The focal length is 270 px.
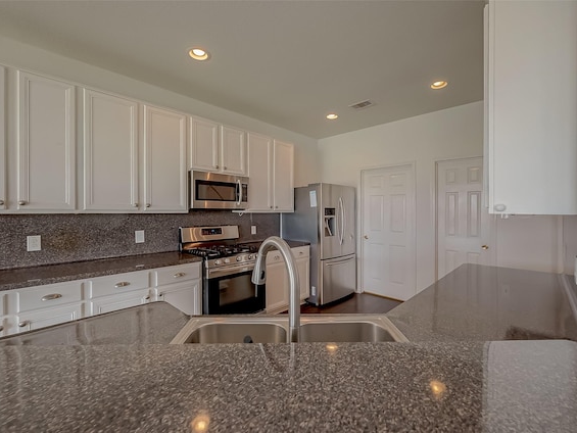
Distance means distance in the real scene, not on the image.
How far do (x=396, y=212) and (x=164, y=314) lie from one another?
11.3 ft

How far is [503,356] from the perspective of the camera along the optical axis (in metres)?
0.55

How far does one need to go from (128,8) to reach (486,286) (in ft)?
9.13

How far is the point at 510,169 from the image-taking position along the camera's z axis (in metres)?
1.30

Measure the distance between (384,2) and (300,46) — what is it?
26.0 inches

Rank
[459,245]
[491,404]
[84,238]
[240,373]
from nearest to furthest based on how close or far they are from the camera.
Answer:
[491,404] < [240,373] < [84,238] < [459,245]

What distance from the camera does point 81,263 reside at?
2.21m

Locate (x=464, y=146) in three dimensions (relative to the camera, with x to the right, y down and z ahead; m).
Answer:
(2.11, -0.84, 3.22)

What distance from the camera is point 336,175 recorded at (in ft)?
14.9

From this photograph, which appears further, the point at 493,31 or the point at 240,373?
the point at 493,31

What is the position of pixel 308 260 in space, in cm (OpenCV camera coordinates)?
(28, 60, 367)

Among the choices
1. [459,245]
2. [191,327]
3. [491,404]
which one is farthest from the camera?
[459,245]

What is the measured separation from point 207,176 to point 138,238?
3.00 feet

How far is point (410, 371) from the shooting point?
50 cm

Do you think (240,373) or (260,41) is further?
(260,41)

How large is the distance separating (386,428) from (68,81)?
279 centimetres

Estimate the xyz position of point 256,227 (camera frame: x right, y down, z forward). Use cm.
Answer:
(-44, 15, 379)

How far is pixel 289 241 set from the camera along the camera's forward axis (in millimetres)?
3854

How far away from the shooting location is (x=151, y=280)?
7.24 ft

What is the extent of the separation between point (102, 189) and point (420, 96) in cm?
327

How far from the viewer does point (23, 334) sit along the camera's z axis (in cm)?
92

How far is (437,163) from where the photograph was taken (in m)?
3.46

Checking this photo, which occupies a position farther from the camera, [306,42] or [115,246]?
[115,246]
